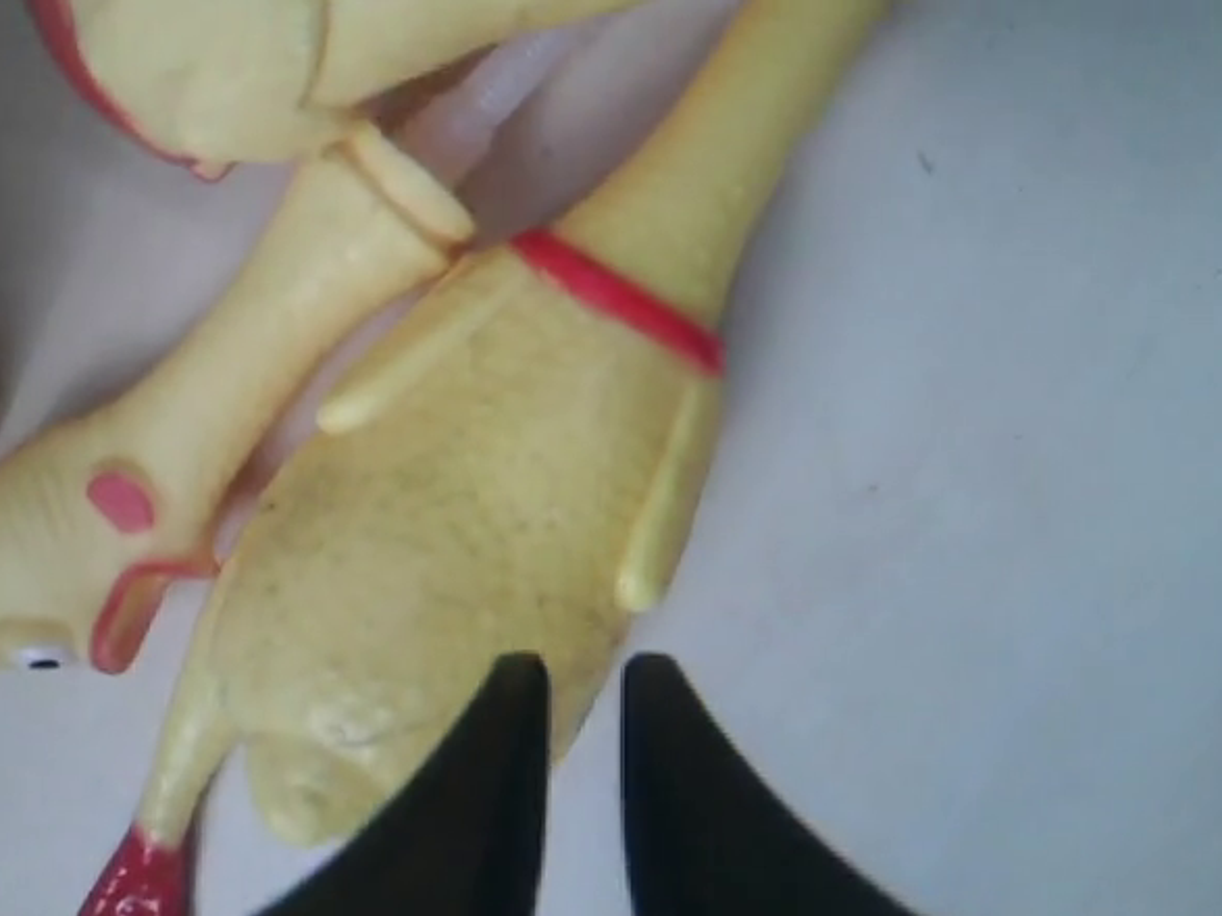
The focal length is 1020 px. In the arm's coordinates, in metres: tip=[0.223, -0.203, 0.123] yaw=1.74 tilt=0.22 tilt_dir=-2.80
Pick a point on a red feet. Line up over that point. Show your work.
Red feet: at (138, 896)
Spot straight below the gripper: (600, 570)
Error right in the image ≈ -0.116 m
Error up in the image ≈ -0.098 m
Image right, in the arm's axes = (cos(yaw), sin(yaw)) = (cos(1.74), sin(1.74)) = (-0.168, 0.986)
Image up, in the arm's axes = (-sin(yaw), cos(yaw)) = (-0.986, -0.168)
Move = error right × image right + error up × image up = -0.116 × (-0.168, 0.986) + (-0.098) × (-0.986, -0.168) = (0.116, -0.098) m
Target = tip + move = (0.223, -0.203) + (0.116, -0.098) = (0.339, -0.301) m
Length of the move = √(0.116² + (-0.098)²) = 0.152 m
Lined up before the move (within 0.02 m)? 0.152 ≥ 0.02, so no
